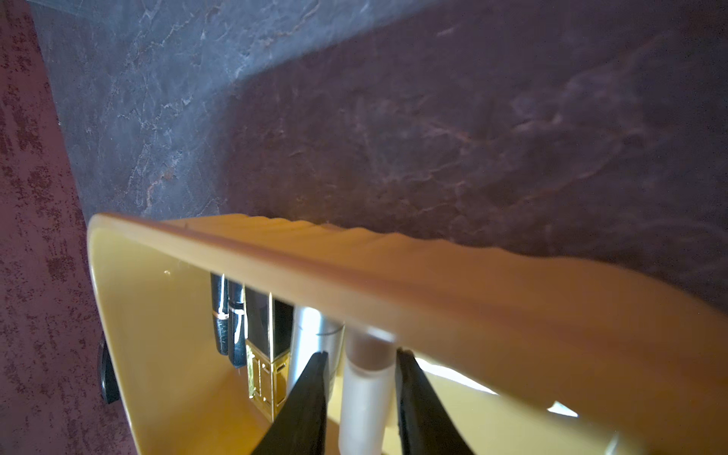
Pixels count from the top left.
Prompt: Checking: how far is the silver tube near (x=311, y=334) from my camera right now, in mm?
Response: ~105 millimeters

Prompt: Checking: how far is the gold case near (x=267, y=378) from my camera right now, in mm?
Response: ~130 millimeters

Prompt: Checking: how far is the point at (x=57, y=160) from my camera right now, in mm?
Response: ~440 millimeters

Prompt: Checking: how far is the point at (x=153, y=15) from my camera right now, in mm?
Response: ~177 millimeters

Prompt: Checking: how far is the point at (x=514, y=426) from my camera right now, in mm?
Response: ~89 millimeters

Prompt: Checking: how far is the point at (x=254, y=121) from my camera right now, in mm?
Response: ~139 millimeters

